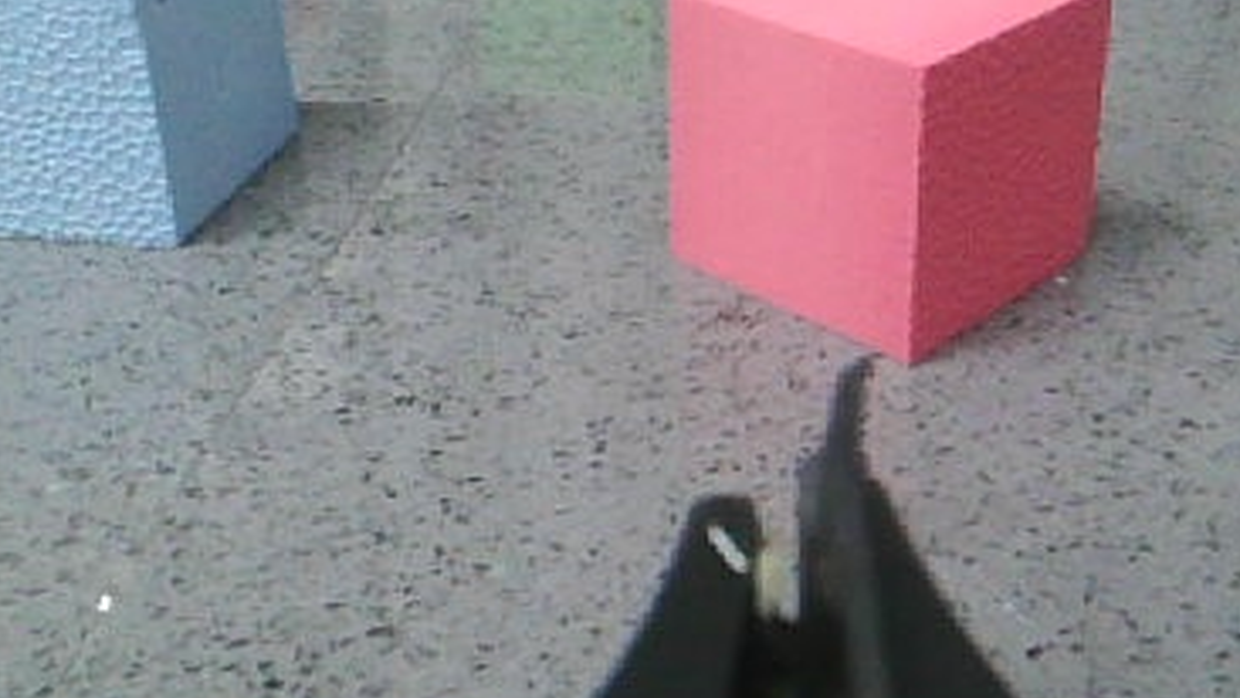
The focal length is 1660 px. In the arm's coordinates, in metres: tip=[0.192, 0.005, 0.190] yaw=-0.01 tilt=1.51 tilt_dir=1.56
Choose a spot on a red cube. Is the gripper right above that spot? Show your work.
Red cube: pixel (885, 133)
Where the gripper would land: below the picture
Error right in the picture ~ 0.016 m
Error up in the picture ~ 0.173 m
Picture right, in the arm's axes = (cos(yaw), sin(yaw)) = (cos(-0.01), sin(-0.01)) = (1.000, -0.010)
Picture up, in the arm's axes = (-sin(yaw), cos(yaw)) = (0.010, 1.000)
Move = error right * picture right + error up * picture up = 0.016 * (1.000, -0.010) + 0.173 * (0.010, 1.000) = (0.018, 0.173) m
Goal = tip + move = (0.192, 0.005) + (0.018, 0.173) = (0.210, 0.178) m
Distance to move = sqrt(0.018**2 + 0.173**2) = 0.174 m
Lined up (within 0.02 m)? 0.174 >= 0.02, so no
